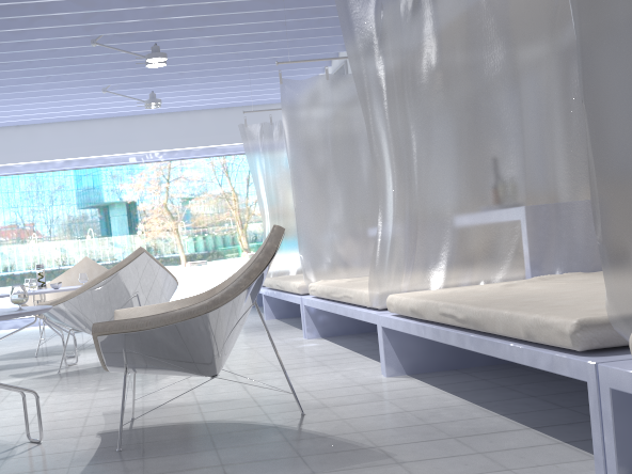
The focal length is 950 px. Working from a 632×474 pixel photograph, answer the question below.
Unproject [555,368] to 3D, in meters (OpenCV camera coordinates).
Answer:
(0.66, 0.36, 2.66)

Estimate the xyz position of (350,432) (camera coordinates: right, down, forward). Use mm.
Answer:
(120, 683, 3291)

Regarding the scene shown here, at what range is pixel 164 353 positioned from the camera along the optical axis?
131 inches

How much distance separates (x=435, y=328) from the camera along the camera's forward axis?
3707 mm

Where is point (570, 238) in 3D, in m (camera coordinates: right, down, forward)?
(1.25, 0.01, 4.81)

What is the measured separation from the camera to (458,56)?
15.4 ft

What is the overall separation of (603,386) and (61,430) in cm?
231

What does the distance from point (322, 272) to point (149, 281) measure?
1416mm

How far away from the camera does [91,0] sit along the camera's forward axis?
6.63 metres

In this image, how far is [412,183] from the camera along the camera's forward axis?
15.3 ft

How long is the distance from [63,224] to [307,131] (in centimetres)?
718

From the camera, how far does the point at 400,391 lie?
13.4ft

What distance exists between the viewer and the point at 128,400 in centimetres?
451

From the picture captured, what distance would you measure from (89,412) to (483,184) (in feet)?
7.17

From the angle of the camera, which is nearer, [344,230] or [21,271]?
[344,230]

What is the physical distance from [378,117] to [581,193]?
108cm

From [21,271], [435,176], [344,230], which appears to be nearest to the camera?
[435,176]

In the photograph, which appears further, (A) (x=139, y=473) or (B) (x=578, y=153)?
(B) (x=578, y=153)

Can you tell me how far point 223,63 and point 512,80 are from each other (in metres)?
5.00

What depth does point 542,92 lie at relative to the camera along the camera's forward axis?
4.82m

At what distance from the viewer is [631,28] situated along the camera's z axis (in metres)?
2.46

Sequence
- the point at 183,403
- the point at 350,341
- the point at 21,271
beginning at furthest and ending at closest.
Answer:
the point at 21,271 > the point at 350,341 > the point at 183,403

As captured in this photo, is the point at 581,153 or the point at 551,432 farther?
the point at 581,153
